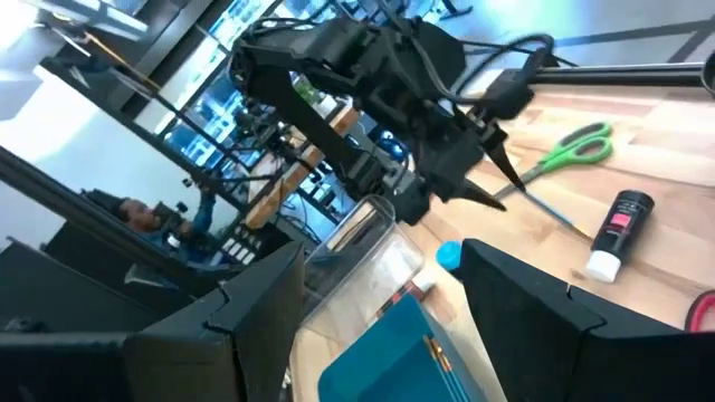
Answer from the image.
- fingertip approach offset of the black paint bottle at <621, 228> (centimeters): 24
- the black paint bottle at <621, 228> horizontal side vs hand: right
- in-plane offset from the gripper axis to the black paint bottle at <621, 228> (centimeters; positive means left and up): [-26, -10]
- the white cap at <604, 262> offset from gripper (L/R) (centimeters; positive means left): -24
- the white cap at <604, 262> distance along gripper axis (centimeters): 22
